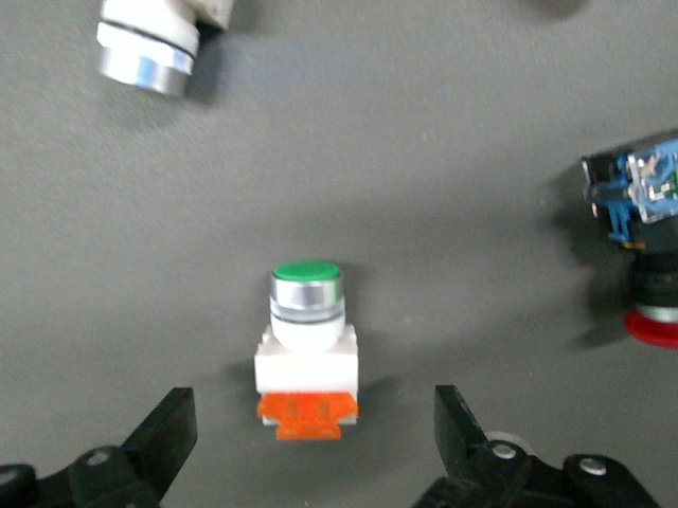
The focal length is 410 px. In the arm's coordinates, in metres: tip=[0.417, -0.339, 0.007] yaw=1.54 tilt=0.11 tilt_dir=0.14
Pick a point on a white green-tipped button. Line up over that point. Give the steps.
White green-tipped button: pixel (307, 349)
Where the gripper would land: (316, 413)
Offset right in the picture ≈ -0.002 m
Offset up in the picture ≈ 0.032 m
Picture right, in the arm's axes = (cos(yaw), sin(yaw)) = (cos(1.54), sin(1.54)) = (0.031, 1.000)
Picture up, in the arm's axes = (-sin(yaw), cos(yaw)) = (-1.000, 0.031)
Move = offset right · picture right + offset up · picture up = -0.002 · (0.031, 1.000) + 0.032 · (-1.000, 0.031) = (-0.032, -0.001) m
Goal = tip + move = (0.417, -0.339) + (-0.032, -0.001) = (0.385, -0.340) m
Distance to move = √((-0.032)² + (-0.001)²) = 0.032 m
Lined up before moving (within 0.02 m)? 0.032 ≥ 0.02, so no
